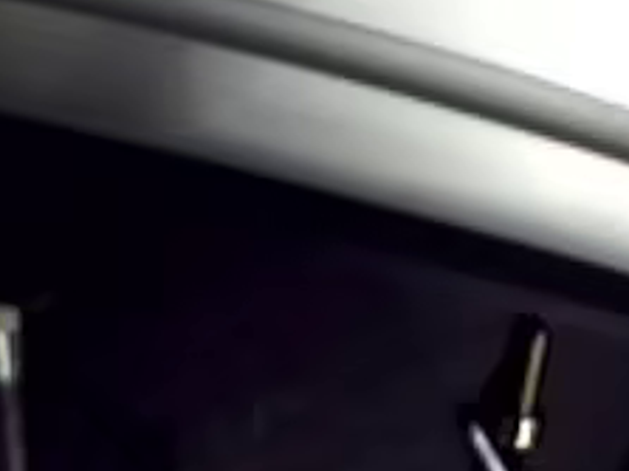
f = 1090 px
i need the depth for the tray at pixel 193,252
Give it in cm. About 18.7 cm.
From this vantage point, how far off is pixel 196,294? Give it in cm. Approximately 19.1 cm.
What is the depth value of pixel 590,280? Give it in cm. Its depth is about 19.0 cm.
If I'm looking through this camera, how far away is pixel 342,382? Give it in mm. It's about 199 mm away.
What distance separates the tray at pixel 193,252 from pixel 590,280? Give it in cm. Roughly 7.1 cm in a straight line.
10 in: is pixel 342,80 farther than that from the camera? No
